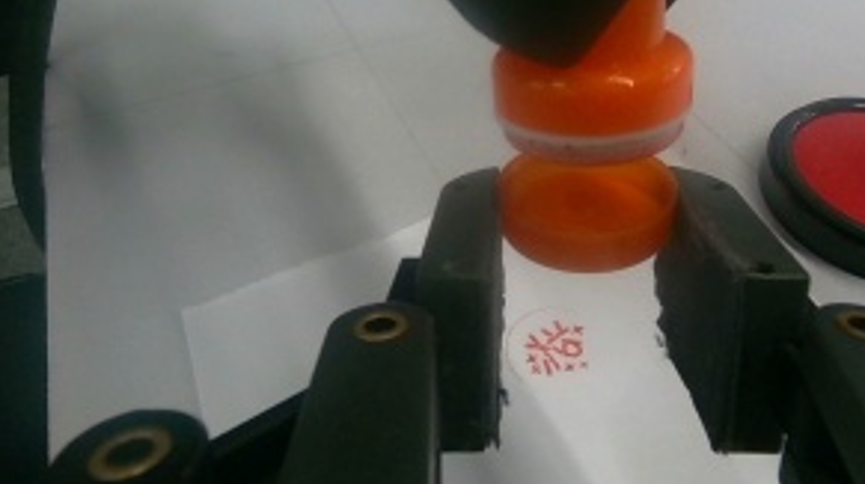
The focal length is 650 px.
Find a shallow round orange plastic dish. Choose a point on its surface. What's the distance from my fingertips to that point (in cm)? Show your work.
Where the fingertips would meet: pixel (576, 224), depth ≈ 11.2 cm
Shallow round orange plastic dish: pixel (584, 212), depth ≈ 8.1 cm
Ahead = object depth - fingertip depth = 8.1 - 11.2 = -3.1 cm
Right of the fingertips ≈ -0.1 cm
Down from the fingertips ≈ -0.3 cm
Total distance = √(ahead² + right² + down²) = √((-3.1)² + (-0.1)² + (-0.3)²) = 3.1 cm
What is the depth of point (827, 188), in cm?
18.4
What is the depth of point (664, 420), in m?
0.147
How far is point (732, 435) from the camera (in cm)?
7.6
